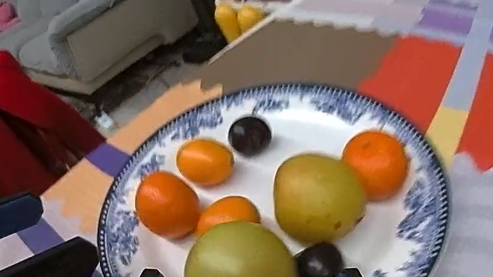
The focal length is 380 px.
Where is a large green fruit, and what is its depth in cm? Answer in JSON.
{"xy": [239, 271], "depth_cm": 14.6}
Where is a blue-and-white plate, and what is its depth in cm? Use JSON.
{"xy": [397, 244], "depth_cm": 18.1}
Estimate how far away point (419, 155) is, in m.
0.216
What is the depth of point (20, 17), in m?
2.742
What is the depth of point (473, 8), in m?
0.391
